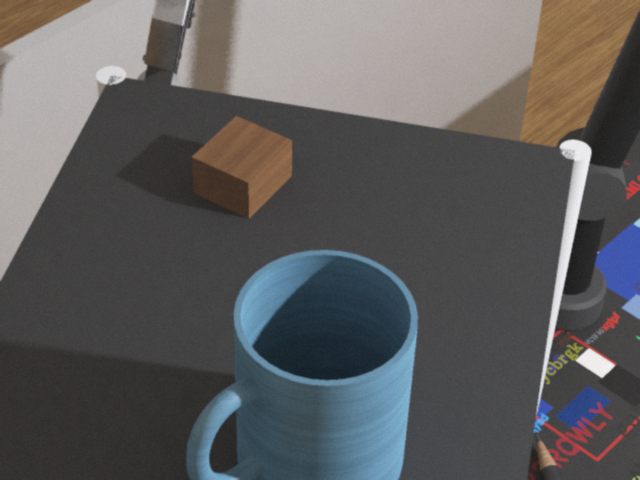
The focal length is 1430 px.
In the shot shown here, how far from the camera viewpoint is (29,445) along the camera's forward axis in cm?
69.6

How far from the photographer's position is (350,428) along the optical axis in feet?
2.042

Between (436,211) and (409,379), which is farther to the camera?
(436,211)

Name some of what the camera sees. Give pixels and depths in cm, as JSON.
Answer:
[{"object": "block", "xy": [242, 166], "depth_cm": 80.5}]

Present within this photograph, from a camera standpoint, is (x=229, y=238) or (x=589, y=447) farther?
(x=589, y=447)

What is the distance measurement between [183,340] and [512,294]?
0.180 metres

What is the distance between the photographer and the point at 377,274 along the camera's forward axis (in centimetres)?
65.2

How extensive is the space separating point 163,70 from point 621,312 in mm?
506

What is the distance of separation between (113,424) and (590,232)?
0.659m

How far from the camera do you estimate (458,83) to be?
202.7 centimetres

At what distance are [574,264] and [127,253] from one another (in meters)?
0.600

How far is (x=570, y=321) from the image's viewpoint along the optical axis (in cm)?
132.0

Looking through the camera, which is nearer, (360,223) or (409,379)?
(409,379)

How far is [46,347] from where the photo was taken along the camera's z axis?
741mm

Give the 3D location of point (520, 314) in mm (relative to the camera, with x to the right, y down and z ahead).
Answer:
(107, 40, 767)

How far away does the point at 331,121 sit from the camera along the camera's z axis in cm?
87.8

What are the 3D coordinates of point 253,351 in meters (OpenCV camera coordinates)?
(-0.028, 0.048, 0.612)

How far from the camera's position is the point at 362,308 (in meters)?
0.674
